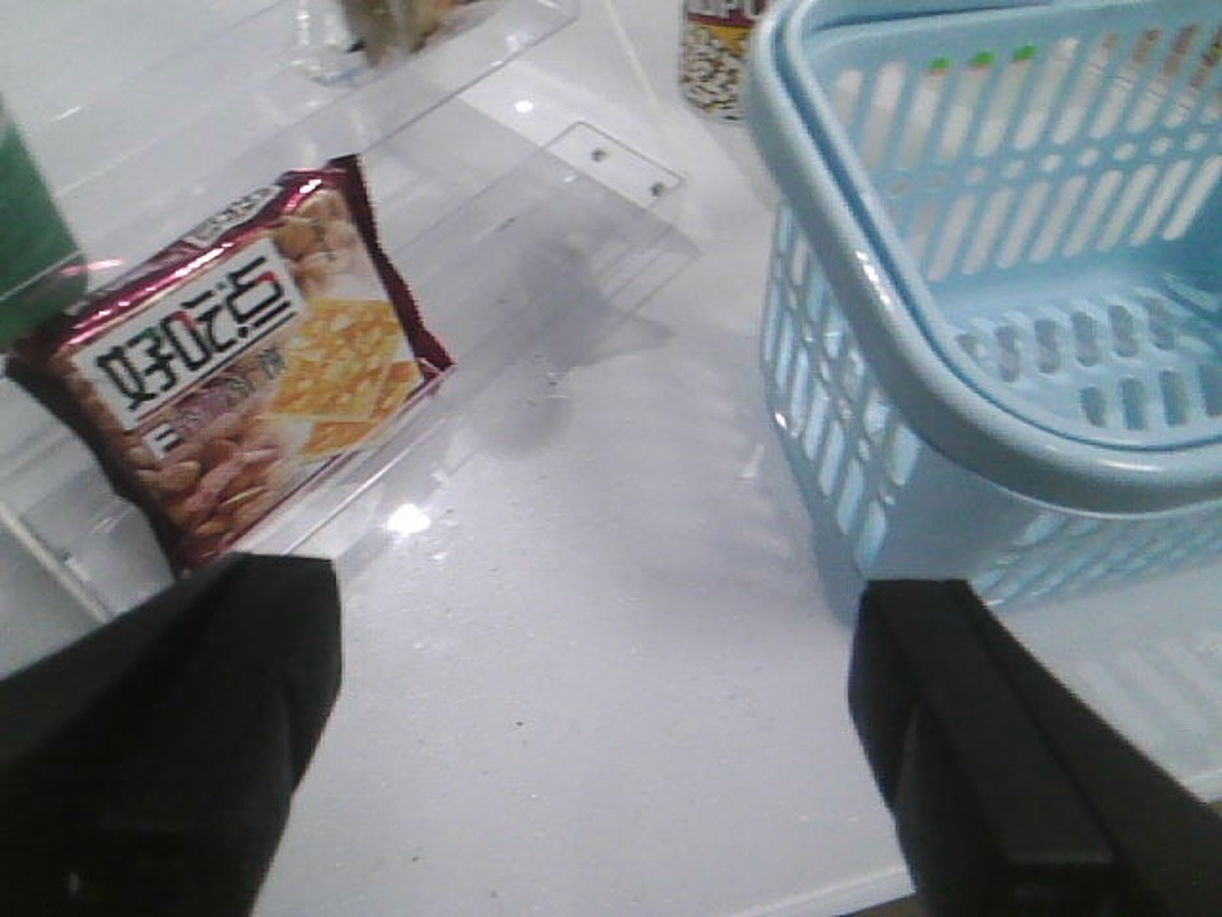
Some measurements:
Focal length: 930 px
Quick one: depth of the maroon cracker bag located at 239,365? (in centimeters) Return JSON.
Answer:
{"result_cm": 36}
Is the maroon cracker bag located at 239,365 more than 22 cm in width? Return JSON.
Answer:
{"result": false}
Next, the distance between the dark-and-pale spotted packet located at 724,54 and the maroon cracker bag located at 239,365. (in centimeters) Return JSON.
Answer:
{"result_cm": 35}
